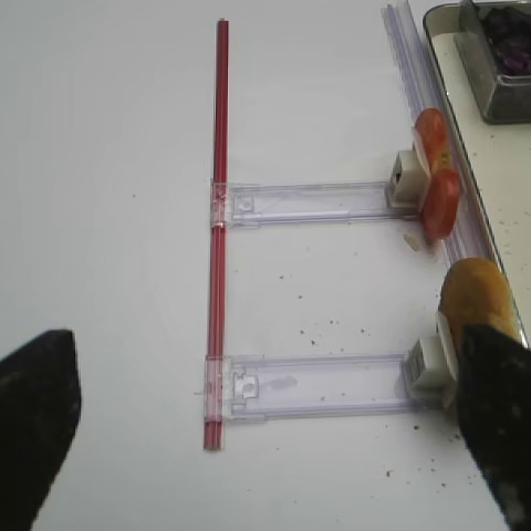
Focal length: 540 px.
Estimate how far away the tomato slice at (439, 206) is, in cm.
35.5
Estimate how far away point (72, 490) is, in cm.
30.3
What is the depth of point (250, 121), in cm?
45.6
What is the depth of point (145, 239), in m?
0.393
